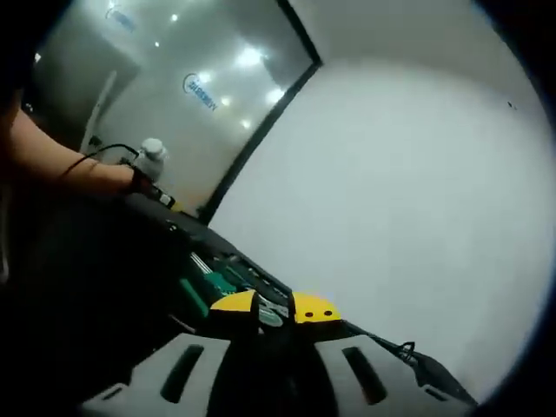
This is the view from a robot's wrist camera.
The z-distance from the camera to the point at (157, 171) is 323 millimeters.
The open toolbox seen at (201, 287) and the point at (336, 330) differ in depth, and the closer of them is the point at (336, 330).
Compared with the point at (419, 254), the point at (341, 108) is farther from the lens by 410 millimeters.
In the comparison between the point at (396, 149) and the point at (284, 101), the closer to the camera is the point at (396, 149).
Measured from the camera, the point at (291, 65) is 1027 millimeters away.
